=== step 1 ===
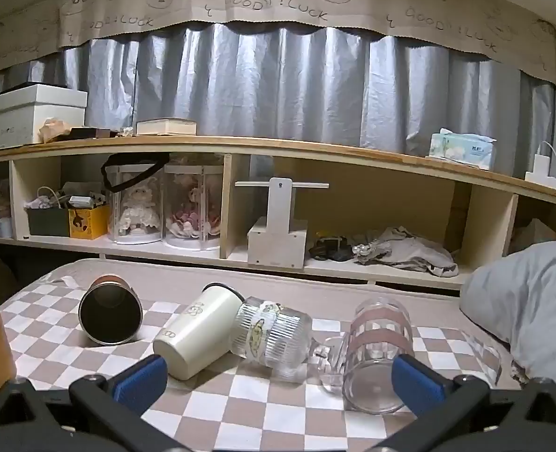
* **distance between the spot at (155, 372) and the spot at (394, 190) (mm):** 994
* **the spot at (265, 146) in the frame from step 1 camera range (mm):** 756
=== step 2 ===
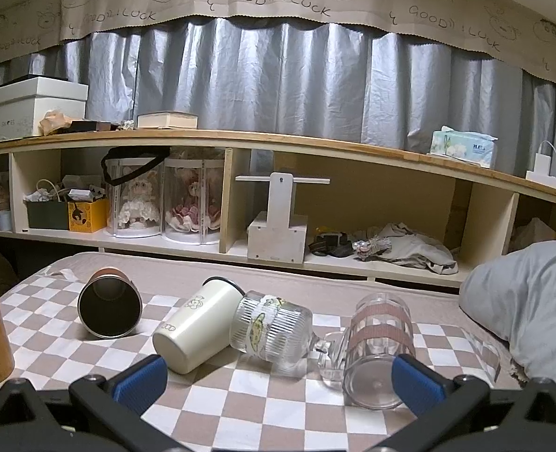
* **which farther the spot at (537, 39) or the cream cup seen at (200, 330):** spot at (537, 39)
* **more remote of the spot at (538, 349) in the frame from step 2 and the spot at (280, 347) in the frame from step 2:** spot at (538, 349) in the frame from step 2
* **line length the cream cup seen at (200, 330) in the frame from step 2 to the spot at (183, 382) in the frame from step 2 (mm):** 62
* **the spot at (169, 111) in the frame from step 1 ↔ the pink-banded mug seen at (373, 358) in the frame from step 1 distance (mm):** 1034
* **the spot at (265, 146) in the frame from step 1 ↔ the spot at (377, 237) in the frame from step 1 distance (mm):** 385
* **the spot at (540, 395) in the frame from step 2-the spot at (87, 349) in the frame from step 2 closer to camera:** spot at (540, 395) in the frame from step 2
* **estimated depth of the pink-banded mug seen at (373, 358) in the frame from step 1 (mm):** 309
